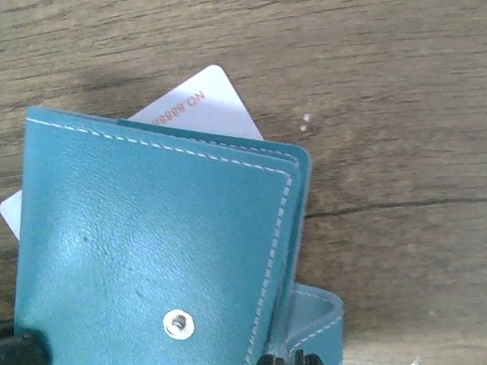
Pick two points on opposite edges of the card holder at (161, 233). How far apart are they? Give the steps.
Physical size ≈ 9.4 cm
Edges: (17, 286), (341, 305)
Apparent size = √((341 − 17)² + (305 − 286)²) = 325 px
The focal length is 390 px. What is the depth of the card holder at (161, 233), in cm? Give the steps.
Distance = focal length × physical size / apparent size = 390 × 9.4 / 325 = 11.3 cm
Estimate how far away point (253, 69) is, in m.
0.117
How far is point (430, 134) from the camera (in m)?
0.117
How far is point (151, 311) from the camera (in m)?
0.109
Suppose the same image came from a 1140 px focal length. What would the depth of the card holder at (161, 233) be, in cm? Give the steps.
Distance = focal length × physical size / apparent size = 1140 × 9.4 / 325 = 33.0 cm
